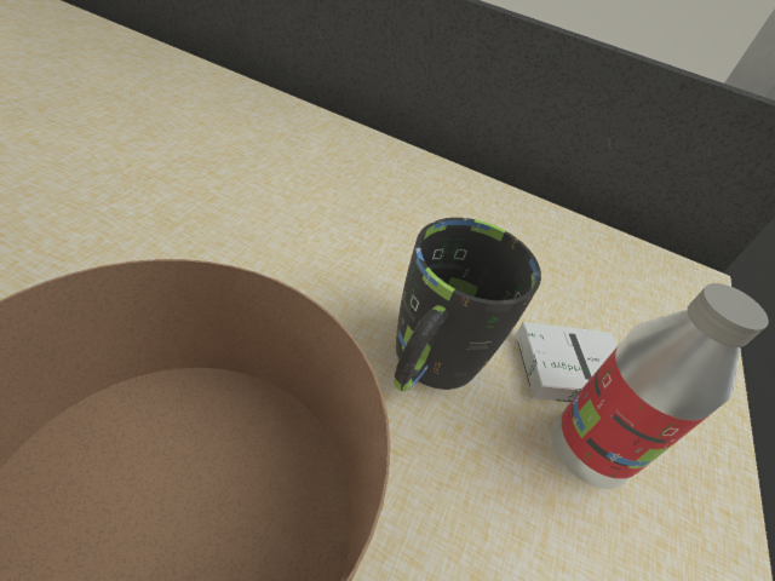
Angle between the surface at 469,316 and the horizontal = 89 deg
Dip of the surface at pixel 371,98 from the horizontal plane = 90 deg
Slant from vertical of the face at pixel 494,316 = 1 deg
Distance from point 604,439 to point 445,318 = 11.7 centimetres
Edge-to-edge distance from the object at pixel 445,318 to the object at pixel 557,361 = 3.3 centimetres
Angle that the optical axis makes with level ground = 43 deg
